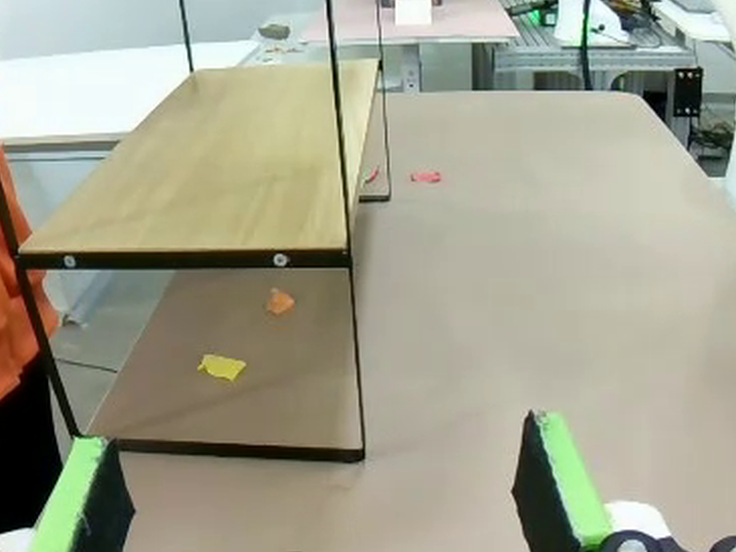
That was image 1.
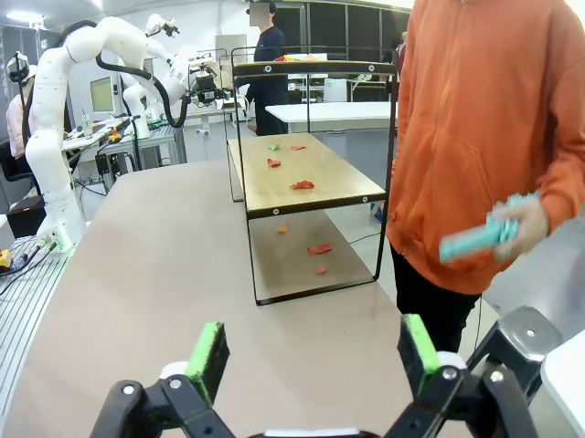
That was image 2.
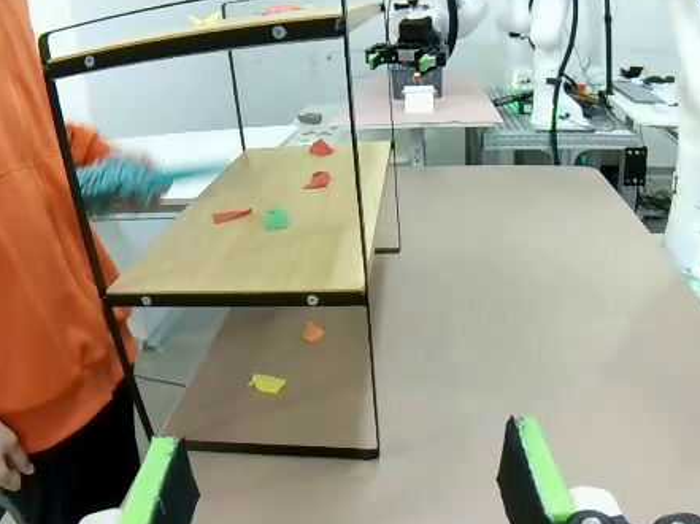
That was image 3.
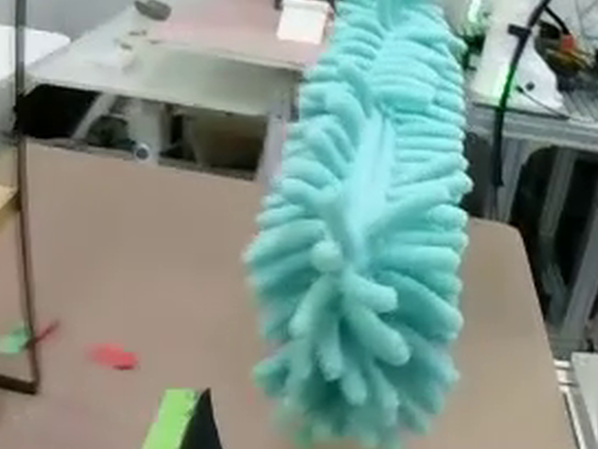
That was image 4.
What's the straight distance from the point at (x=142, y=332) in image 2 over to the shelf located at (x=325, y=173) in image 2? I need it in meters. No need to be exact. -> 0.38
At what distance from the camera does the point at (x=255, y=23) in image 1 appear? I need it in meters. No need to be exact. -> 3.54
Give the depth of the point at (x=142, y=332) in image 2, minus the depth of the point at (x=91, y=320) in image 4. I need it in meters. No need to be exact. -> -0.19
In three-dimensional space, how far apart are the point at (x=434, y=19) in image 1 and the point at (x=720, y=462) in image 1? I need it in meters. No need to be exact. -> 1.84
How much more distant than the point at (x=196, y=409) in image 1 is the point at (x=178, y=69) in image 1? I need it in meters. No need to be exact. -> 0.88
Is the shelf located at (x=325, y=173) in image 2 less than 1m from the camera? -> yes
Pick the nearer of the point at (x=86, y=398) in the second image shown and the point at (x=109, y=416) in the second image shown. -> point at (x=109, y=416) in the second image shown
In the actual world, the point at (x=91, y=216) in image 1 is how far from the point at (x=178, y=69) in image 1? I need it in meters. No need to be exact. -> 1.06
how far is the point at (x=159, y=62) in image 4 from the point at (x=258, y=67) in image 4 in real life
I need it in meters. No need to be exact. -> 0.26
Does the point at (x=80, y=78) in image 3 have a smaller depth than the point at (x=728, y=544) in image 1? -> no
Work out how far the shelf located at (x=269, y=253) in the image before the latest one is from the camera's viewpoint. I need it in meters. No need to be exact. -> 0.45
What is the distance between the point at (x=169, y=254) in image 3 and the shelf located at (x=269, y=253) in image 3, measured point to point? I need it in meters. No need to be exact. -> 0.09
